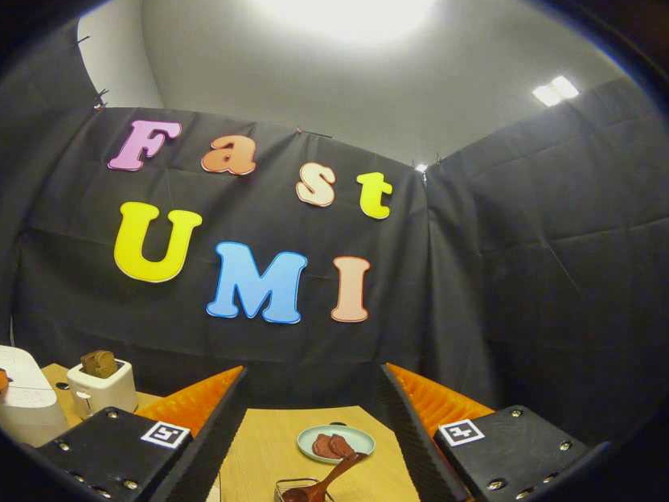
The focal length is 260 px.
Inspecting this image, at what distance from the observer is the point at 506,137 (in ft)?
3.019

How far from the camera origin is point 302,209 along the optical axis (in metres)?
1.033

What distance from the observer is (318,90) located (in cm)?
196.3

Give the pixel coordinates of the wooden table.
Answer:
(272, 457)

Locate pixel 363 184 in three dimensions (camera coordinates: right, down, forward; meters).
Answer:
(0.140, -0.359, 1.194)

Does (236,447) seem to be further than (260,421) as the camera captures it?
No

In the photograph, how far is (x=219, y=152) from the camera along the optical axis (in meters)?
0.952

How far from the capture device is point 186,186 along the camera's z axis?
861 mm

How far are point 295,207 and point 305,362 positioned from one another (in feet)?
2.232

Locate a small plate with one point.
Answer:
[362,442]

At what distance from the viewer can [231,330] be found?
80.3 cm

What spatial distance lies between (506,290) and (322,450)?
2.718ft

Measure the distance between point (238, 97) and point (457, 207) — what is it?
237.9 cm

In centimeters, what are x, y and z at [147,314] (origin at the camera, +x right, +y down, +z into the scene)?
(-64.4, 24.4, 69.7)

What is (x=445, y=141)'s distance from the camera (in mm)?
2327

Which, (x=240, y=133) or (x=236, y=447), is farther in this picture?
(x=240, y=133)

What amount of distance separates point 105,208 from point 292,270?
0.812m

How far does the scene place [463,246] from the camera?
102.9 centimetres

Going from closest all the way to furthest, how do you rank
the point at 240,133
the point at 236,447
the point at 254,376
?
the point at 236,447
the point at 254,376
the point at 240,133
